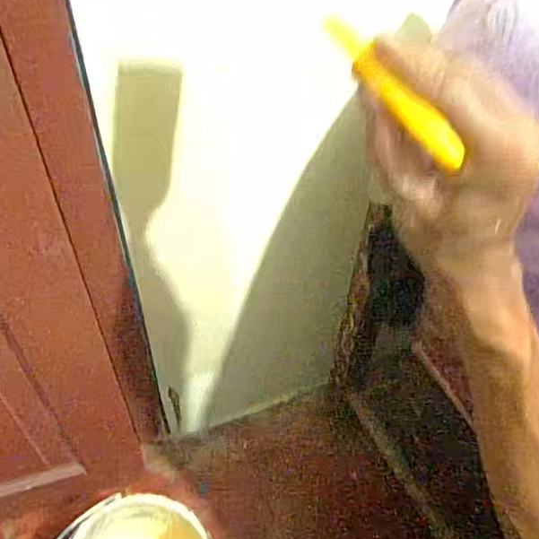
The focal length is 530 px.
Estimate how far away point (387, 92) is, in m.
0.260
